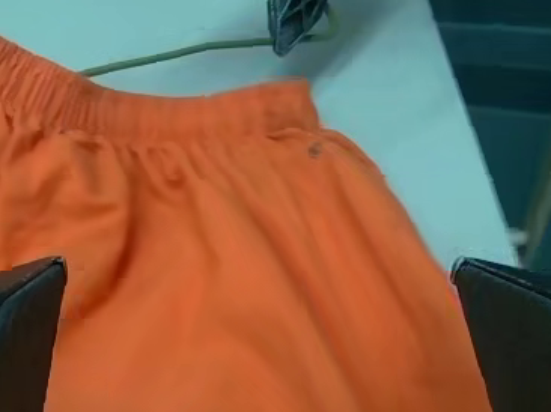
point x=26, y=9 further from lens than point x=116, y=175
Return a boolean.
true

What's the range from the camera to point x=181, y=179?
0.271m

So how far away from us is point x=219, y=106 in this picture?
0.295m

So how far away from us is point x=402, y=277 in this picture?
0.220m

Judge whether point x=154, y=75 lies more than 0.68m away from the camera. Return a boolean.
false

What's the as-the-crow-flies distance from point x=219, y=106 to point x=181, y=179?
0.047m

